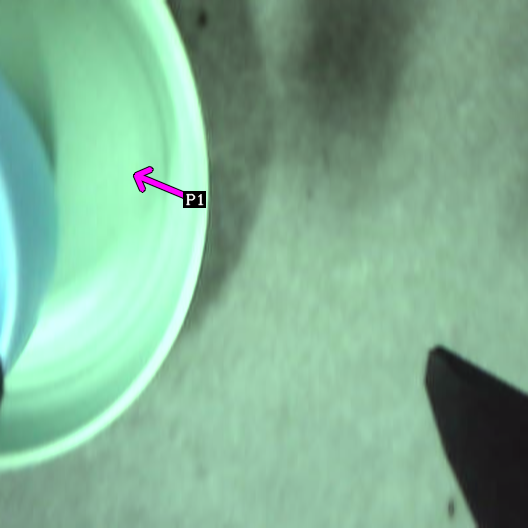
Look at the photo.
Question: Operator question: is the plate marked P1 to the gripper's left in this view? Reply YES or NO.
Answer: YES

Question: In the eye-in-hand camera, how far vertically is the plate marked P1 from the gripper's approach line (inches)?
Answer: up: 0.7

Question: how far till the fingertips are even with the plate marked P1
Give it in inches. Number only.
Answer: 3.1

